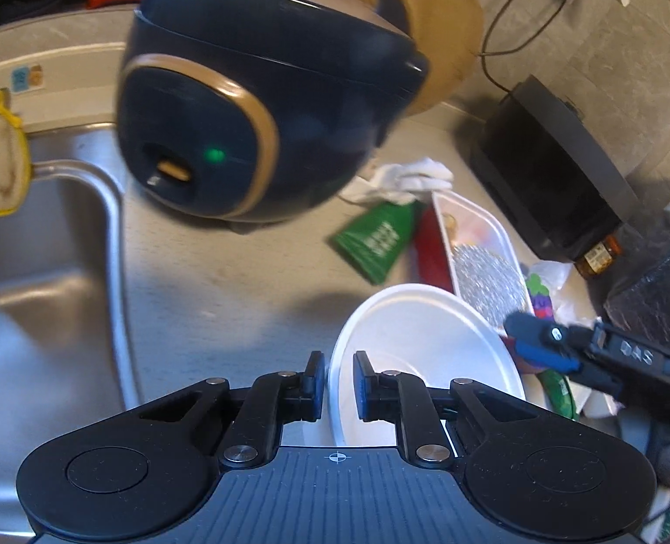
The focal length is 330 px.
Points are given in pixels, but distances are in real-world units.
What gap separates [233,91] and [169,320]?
0.491 ft

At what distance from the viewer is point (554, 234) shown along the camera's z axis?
0.467 metres

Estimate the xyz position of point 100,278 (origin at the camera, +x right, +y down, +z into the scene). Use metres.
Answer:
(-0.281, 0.005, 0.319)

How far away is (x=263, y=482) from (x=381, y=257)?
0.252m

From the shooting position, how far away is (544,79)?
1.936 ft

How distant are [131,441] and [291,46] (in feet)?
0.533

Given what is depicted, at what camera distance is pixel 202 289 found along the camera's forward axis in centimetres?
22.3

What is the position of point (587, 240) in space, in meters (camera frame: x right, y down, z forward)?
(0.447, -0.060, 0.450)

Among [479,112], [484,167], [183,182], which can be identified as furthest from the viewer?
[479,112]

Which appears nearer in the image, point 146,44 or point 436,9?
point 146,44

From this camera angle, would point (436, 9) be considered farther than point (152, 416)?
Yes

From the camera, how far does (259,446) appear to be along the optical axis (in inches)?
2.40

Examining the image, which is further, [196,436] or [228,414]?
[228,414]

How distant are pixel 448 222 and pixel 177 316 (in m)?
0.280

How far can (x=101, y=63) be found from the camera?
27.2 cm

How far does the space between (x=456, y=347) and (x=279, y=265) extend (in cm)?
15.1

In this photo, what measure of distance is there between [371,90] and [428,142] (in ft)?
1.447

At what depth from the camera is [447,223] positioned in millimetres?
337

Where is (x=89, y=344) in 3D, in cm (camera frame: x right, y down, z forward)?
(-29.6, 8.5, 30.6)

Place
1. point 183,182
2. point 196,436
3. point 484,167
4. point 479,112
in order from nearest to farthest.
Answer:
point 196,436
point 183,182
point 484,167
point 479,112

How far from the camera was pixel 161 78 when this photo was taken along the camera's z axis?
129 millimetres

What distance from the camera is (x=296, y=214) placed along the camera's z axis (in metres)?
0.246

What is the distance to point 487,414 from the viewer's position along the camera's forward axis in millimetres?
70
